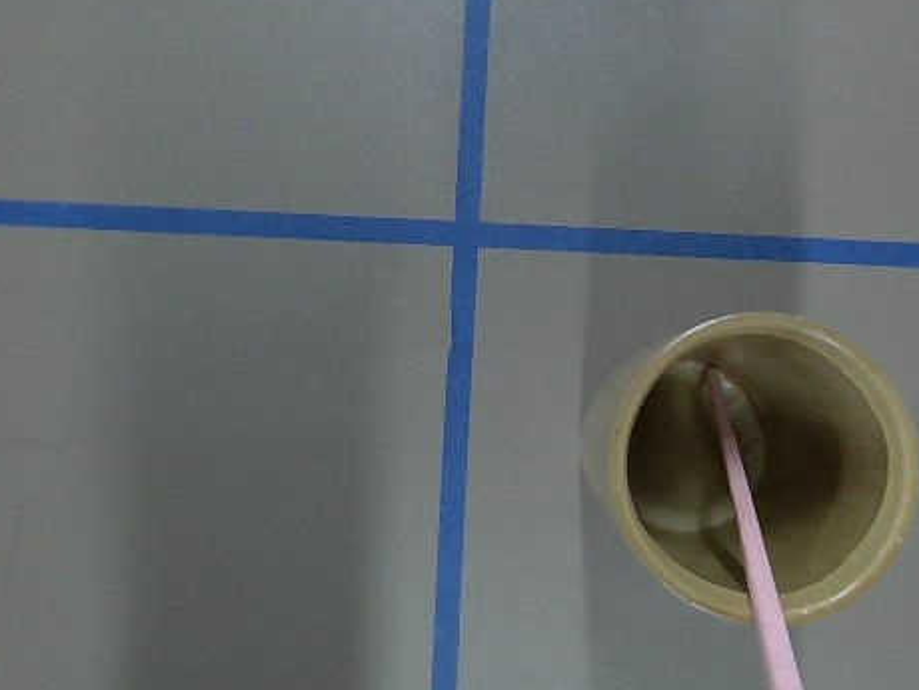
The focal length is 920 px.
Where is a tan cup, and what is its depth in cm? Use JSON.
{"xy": [824, 429], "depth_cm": 29.3}
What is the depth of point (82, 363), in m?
0.359
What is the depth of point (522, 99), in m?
0.368
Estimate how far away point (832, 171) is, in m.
0.373
